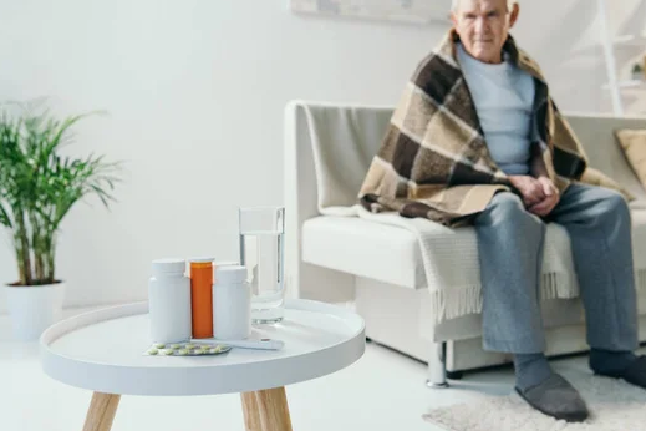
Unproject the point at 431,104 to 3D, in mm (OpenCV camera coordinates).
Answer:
(303, -312, 2067)

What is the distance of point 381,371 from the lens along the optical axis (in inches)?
79.5

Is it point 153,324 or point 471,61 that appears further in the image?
point 471,61

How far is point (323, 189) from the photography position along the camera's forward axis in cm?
223

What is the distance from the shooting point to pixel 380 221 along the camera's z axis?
1985mm

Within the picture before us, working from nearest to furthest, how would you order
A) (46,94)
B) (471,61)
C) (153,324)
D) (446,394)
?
1. (153,324)
2. (446,394)
3. (471,61)
4. (46,94)

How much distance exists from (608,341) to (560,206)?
1.28ft

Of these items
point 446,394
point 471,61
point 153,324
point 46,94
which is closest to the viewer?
point 153,324

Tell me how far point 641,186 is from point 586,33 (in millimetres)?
1634

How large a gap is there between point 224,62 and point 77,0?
2.05ft

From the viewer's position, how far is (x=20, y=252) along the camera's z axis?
2.40 m

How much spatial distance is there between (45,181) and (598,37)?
3.14 metres

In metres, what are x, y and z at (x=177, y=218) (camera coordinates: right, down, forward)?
(-0.60, 0.01, 3.06)

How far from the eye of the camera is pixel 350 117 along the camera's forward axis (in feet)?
7.64

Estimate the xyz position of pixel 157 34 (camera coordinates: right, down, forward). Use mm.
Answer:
(-666, -728, 2973)

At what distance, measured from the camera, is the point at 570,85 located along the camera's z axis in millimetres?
4082

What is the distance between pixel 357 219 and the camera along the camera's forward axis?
2090 mm

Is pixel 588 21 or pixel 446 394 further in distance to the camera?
pixel 588 21

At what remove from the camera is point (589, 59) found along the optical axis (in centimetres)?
413

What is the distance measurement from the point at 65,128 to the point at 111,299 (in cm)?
74

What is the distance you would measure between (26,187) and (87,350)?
155 cm

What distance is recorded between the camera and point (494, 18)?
2.13 m

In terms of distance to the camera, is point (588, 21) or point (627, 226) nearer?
point (627, 226)
